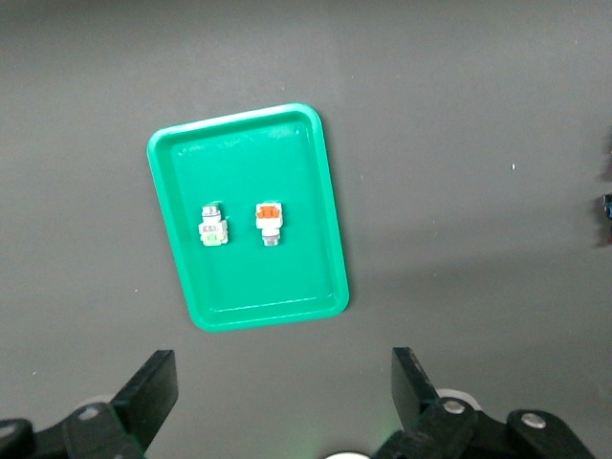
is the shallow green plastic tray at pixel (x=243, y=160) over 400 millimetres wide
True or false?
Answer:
false
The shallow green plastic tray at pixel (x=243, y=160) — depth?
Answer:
575 millimetres
